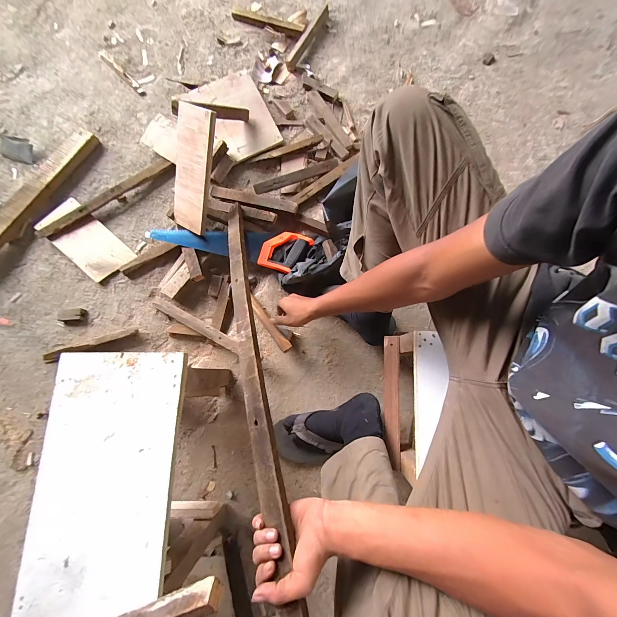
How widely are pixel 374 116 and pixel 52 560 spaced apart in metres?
0.829

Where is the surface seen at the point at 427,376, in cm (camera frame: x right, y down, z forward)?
(22.1, 12.7, 52.3)

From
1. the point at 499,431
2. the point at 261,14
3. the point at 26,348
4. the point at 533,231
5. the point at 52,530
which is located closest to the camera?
the point at 533,231

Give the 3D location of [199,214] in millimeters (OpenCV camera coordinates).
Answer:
(-287, -247, 739)

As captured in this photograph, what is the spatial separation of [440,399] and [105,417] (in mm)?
580

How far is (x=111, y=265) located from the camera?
80.2 centimetres

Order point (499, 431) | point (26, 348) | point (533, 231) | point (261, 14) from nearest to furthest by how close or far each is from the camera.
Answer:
point (533, 231) < point (499, 431) < point (26, 348) < point (261, 14)

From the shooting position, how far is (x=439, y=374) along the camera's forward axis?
1.695 feet

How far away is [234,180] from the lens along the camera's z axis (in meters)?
0.870

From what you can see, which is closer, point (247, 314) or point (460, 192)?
point (460, 192)

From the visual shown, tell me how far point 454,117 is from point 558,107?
0.868 metres

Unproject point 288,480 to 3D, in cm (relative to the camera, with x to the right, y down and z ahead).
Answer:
(-5.0, 42.2, 69.1)

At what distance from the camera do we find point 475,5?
0.979m

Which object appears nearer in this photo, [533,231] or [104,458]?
[533,231]

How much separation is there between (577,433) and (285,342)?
1.780ft

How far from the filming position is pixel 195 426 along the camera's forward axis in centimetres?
71.6

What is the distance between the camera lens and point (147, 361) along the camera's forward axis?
0.490 m

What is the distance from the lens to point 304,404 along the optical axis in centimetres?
73.3

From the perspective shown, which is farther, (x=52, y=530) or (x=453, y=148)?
(x=52, y=530)

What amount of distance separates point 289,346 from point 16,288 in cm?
80.0

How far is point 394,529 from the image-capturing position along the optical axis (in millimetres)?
338

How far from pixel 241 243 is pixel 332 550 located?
58.5cm

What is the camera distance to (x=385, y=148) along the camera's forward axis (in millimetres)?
405
